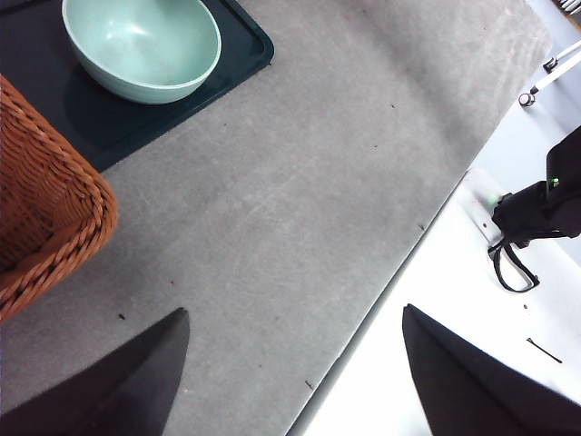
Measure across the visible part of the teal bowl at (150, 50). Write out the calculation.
True span ≈ 11.0 cm
Edges: (75, 52), (220, 52)
Span in pixels = 220 - 75 = 145 px
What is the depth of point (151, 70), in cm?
38.1
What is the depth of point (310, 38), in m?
0.494
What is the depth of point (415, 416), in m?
0.376
